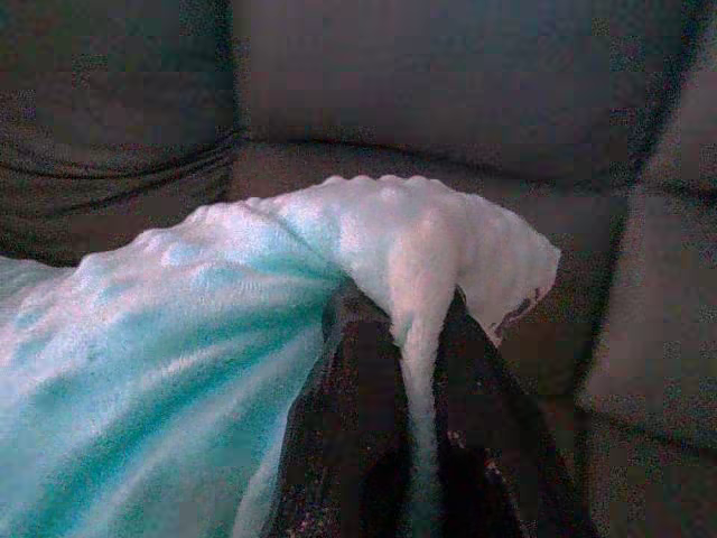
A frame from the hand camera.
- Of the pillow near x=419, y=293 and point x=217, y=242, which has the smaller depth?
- the pillow near x=419, y=293
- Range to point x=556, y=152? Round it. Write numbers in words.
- eighteen inches
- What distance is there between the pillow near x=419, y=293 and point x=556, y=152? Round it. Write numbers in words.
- eighteen inches
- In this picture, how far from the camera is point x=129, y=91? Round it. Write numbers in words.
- twenty-two inches
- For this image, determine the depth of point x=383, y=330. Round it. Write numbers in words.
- three inches
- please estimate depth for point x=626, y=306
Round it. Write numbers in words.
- eighteen inches
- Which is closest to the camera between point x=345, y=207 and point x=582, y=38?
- point x=345, y=207
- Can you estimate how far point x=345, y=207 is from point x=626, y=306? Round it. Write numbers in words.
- eighteen inches
